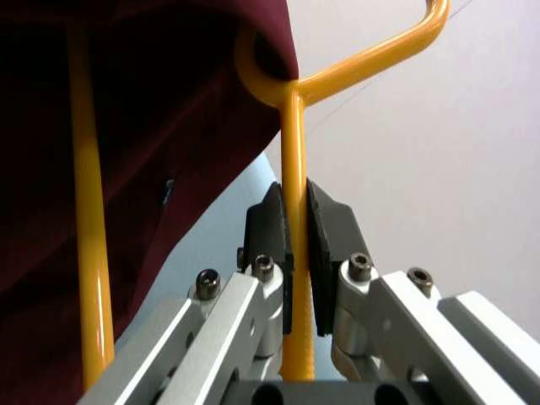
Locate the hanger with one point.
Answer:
(292, 143)

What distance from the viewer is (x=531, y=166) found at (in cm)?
52.3

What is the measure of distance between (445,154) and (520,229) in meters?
0.163

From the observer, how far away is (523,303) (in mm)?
485

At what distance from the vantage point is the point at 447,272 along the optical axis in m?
0.521

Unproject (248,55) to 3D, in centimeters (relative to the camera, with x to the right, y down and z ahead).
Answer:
(-1.0, -5.7, 14.0)

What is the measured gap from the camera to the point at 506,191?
20.67 inches

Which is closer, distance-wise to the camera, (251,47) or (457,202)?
(251,47)

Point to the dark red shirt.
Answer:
(143, 110)

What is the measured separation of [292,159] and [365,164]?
0.513m

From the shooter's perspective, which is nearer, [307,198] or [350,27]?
[307,198]

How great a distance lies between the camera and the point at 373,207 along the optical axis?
1.890 ft

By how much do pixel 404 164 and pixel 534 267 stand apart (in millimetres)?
260

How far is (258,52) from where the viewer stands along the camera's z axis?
14.2 cm

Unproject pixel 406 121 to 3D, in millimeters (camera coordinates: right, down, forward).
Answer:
(304, -135, 597)

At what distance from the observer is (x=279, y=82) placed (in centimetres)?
13.9

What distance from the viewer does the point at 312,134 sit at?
64.4 cm

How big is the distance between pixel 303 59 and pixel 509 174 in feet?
1.550
